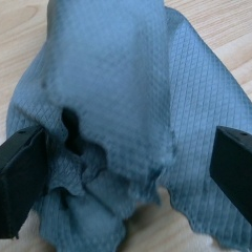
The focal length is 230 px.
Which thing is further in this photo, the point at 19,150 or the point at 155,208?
the point at 155,208

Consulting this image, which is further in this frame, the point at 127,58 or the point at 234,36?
the point at 234,36

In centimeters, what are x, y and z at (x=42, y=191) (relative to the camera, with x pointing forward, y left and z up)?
(8.5, 3.2, -2.5)

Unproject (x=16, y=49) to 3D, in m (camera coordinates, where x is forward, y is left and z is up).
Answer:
(0.140, 0.070, 0.049)

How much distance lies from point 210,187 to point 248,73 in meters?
0.093

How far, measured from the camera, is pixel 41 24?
5.98 inches

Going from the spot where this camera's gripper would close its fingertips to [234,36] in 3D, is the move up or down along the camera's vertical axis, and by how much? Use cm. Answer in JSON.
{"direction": "up", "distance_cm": 7.2}

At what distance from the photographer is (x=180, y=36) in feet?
0.400

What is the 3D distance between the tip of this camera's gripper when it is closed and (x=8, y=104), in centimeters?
6.9

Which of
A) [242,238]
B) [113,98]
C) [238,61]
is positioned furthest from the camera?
[238,61]

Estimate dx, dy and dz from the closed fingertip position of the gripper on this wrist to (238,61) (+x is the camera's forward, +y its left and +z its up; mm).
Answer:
(44, -75, 51)

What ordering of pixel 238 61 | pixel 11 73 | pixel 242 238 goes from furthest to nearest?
pixel 238 61 > pixel 11 73 > pixel 242 238

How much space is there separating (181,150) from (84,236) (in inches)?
2.09

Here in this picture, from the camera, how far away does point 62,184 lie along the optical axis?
8.2cm

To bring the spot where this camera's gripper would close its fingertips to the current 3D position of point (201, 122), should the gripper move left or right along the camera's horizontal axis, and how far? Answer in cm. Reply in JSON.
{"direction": "right", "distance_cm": 3.4}

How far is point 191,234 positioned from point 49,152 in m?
0.072

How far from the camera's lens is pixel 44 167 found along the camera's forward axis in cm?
8.3

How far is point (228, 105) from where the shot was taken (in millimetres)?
109

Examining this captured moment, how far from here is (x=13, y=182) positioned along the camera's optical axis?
63mm

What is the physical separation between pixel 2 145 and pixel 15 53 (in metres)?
0.089

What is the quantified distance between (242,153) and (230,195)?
1.7 centimetres

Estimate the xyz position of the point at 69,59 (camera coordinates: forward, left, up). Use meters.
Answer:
(0.064, 0.016, 0.019)

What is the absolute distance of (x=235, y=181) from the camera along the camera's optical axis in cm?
8.2

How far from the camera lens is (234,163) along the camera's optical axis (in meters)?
0.082

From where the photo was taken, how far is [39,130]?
0.082 meters

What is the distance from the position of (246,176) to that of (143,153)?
36 millimetres

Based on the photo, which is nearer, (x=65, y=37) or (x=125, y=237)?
(x=65, y=37)
